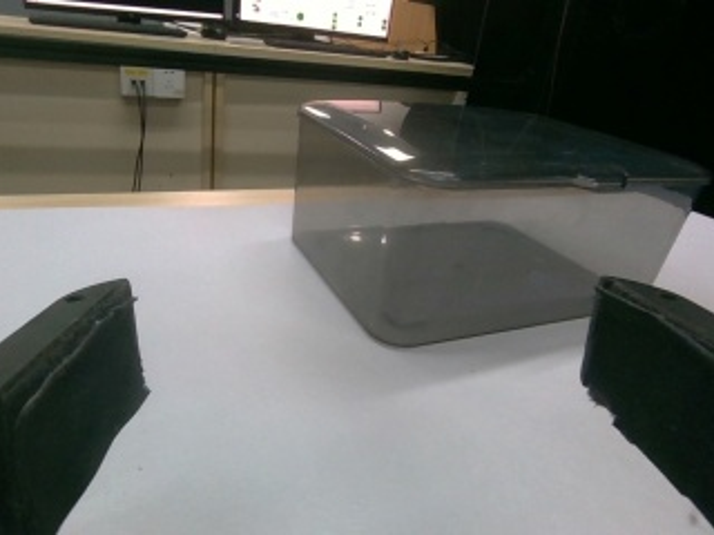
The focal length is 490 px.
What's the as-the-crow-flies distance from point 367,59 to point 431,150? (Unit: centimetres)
It comes to 134.5 centimetres.
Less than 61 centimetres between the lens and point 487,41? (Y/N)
N
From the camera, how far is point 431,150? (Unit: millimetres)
Its depth is about 261 millimetres.
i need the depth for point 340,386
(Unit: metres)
It's about 0.239 metres away.
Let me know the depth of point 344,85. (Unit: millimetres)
It's about 1590 millimetres away.
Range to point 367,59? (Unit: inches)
It's about 58.2 inches away.
